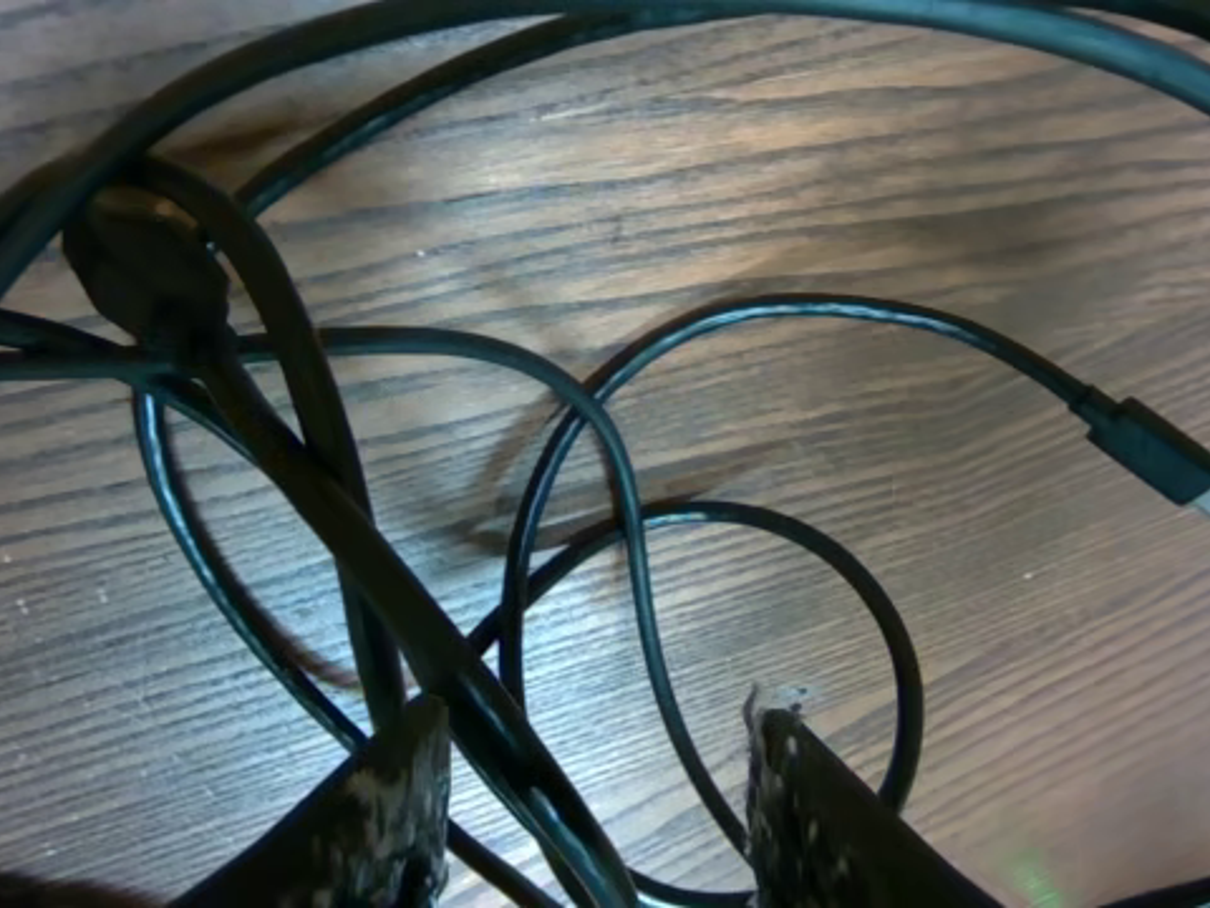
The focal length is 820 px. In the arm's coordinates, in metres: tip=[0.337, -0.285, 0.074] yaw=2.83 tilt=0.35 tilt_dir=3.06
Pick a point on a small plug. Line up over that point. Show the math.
Small plug: pixel (1140, 440)
Going straight down, the gripper lands at: (472, 478)
Offset right in the picture: about 0.122 m
Offset up in the picture: about 0.012 m
Picture right, in the arm's axes = (cos(yaw), sin(yaw)) = (cos(2.83), sin(2.83)) = (-0.952, 0.307)
Picture up, in the arm's axes = (-sin(yaw), cos(yaw)) = (-0.307, -0.952)
Move = offset right * picture right + offset up * picture up = 0.122 * (-0.952, 0.307) + 0.012 * (-0.307, -0.952) = (-0.120, 0.026) m
Target = tip + move = (0.337, -0.285) + (-0.120, 0.026) = (0.217, -0.259) m
Distance to move = sqrt((-0.120)^2 + 0.026^2) = 0.123 m
Lined up already (within 0.02 m)? 0.123 >= 0.02, so no
